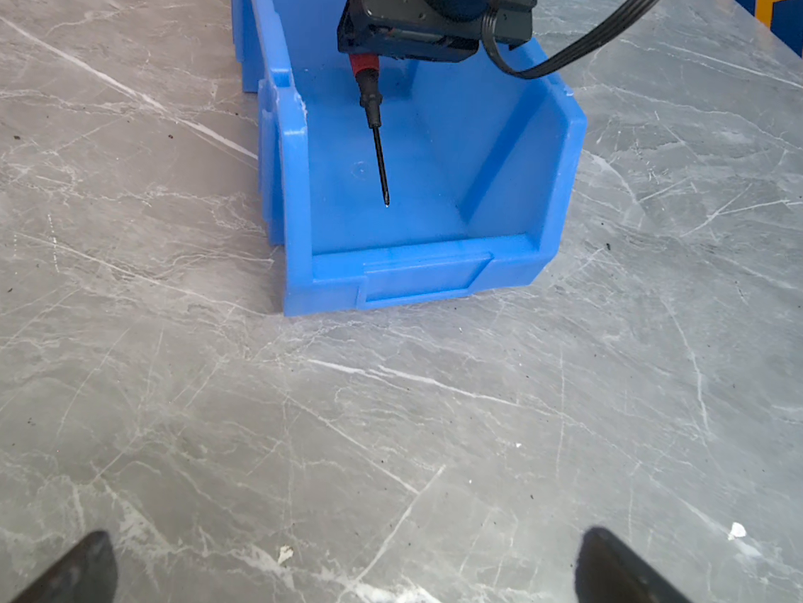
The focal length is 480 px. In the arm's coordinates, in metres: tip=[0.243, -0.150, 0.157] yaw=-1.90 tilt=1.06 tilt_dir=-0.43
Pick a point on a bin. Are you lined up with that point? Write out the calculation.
Bin: at (422, 284)
Where the gripper would land if it went straight down: (295, 596)
Gap right in the picture ~ 0.059 m
Gap up in the picture ~ 0.135 m
Picture right, in the arm's axes = (cos(yaw), sin(yaw)) = (cos(-1.90), sin(-1.90)) = (-0.323, -0.946)
Picture up, in the arm's axes = (-sin(yaw), cos(yaw)) = (0.946, -0.323)
Move = gap right * picture right + gap up * picture up = 0.059 * (-0.323, -0.946) + 0.135 * (0.946, -0.323) = (0.109, -0.099) m
Target = tip + move = (0.243, -0.150) + (0.109, -0.099) = (0.352, -0.249) m
Distance to move = sqrt(0.109**2 + (-0.099)**2) = 0.147 m
Lined up (within 0.02 m)? 0.147 >= 0.02, so no
